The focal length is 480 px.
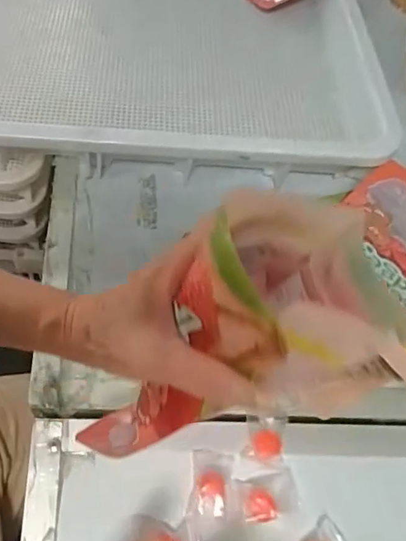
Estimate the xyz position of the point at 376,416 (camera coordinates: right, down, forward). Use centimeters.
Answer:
(13.5, 12.1, 45.1)

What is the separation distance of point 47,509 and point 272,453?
17.9 cm

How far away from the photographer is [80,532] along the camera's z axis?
1.158 ft

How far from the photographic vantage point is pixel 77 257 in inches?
18.32

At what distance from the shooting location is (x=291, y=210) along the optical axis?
9.71 inches

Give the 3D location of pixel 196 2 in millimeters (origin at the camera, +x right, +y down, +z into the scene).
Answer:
(-20, -431, 767)

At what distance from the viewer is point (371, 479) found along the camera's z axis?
1.397ft

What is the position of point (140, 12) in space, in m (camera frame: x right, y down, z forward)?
(-0.111, -0.422, 0.761)

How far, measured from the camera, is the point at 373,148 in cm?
51.6

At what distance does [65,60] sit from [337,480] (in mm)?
590

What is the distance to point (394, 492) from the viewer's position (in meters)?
0.425

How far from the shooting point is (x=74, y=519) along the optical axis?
35.7cm

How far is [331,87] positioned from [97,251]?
0.542 m

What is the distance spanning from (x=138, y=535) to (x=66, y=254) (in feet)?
0.832

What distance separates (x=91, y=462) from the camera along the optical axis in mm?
380

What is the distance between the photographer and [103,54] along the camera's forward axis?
668mm
